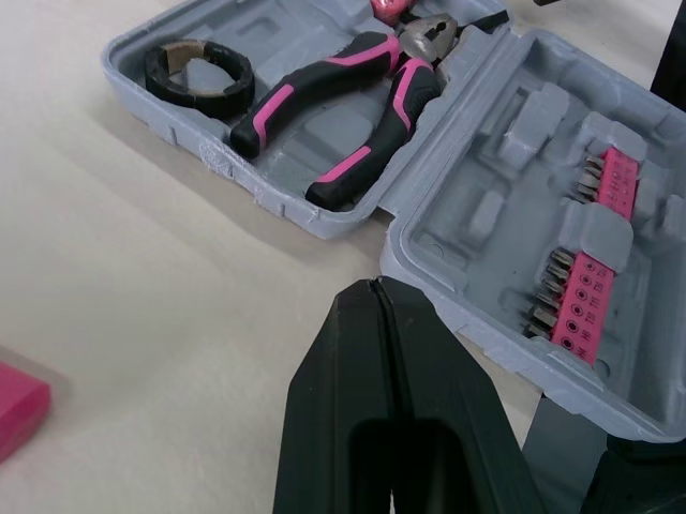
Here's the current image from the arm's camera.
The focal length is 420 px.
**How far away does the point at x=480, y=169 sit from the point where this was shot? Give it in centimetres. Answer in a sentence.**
Seen from the camera, the point at x=480, y=169 lies at a depth of 19.2 cm.

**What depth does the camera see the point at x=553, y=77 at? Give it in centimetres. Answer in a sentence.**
In this image, the depth of the point at x=553, y=77 is roughly 24.7 cm.

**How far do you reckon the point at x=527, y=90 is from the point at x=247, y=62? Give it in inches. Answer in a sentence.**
A straight line from the point at x=527, y=90 to the point at x=247, y=62 would be 5.8 in long.

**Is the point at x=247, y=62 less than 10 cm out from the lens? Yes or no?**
no

